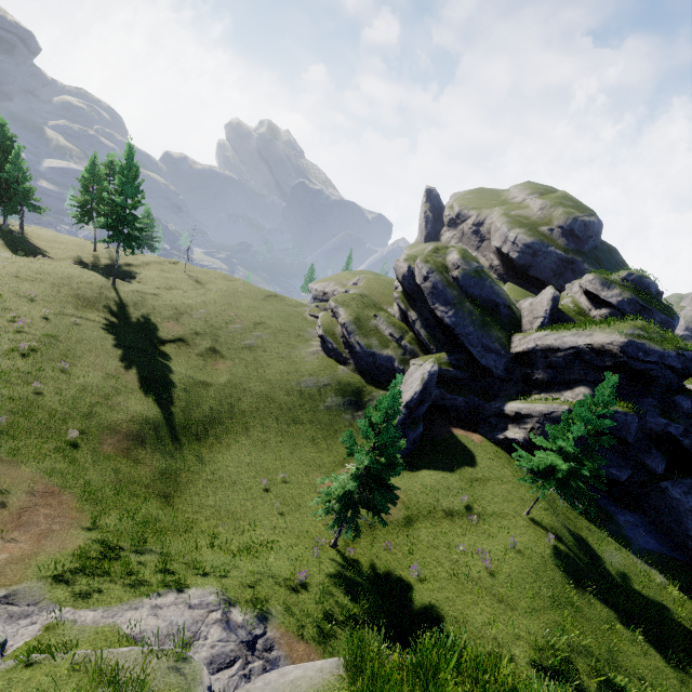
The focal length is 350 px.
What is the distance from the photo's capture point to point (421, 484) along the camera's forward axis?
26.1 meters

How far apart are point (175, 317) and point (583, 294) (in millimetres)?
43552

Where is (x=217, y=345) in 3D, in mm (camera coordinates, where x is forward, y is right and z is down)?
(37406, -13852, -58)

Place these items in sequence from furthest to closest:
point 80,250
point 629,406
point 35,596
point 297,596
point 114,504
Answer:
1. point 80,250
2. point 629,406
3. point 114,504
4. point 297,596
5. point 35,596

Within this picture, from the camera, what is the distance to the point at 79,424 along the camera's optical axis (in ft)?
68.9

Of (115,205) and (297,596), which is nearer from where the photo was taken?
(297,596)

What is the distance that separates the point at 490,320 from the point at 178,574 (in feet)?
102

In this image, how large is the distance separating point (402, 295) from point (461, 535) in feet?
87.8

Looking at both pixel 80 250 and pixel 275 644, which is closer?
pixel 275 644

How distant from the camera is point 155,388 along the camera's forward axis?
27656 mm

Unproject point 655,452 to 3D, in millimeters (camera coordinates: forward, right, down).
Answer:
(25203, 22565, 7758)

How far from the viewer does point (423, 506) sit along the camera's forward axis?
2428 centimetres

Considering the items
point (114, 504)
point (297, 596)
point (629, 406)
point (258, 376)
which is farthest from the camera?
point (258, 376)

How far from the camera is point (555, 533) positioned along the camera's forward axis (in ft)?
71.5

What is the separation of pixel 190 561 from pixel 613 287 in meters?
39.6

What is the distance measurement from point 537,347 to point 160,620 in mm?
29646

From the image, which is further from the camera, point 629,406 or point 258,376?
point 258,376

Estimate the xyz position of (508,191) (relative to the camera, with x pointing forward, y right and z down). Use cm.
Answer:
(6969, 3277, -3103)

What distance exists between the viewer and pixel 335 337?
40438mm

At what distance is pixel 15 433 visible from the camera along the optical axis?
17.9 metres

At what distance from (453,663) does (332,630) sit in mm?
8222

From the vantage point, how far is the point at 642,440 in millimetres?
24953

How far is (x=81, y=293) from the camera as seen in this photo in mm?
34625
